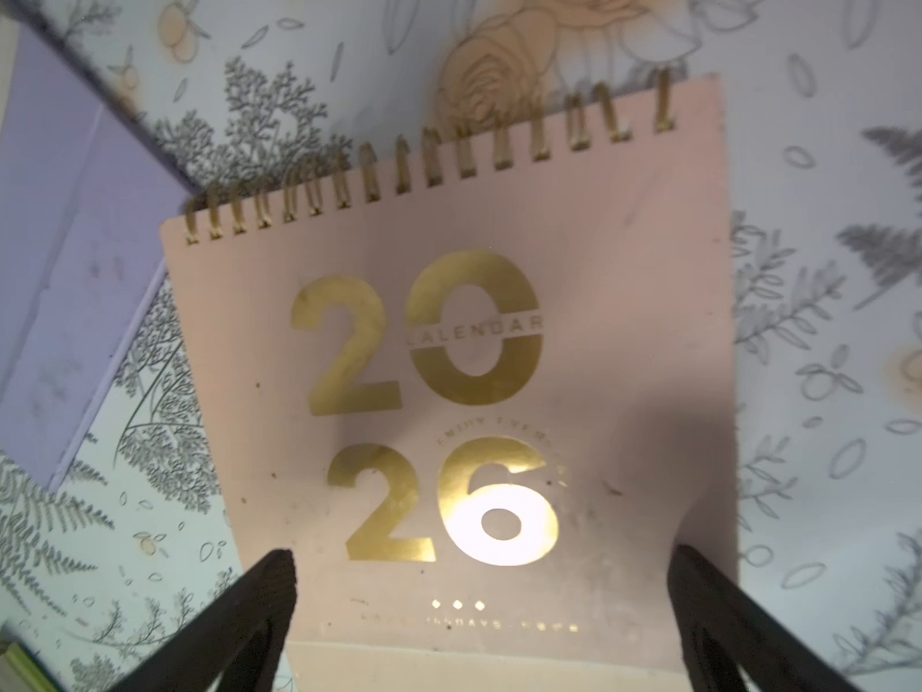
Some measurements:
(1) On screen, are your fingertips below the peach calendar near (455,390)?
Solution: Yes.
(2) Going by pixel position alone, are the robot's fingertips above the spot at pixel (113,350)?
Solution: No.
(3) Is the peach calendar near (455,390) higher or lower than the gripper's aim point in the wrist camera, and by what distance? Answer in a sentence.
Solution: Shift 1.4in up to line up.
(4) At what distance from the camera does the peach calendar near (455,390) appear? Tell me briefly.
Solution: Somewhere near 3.9in.
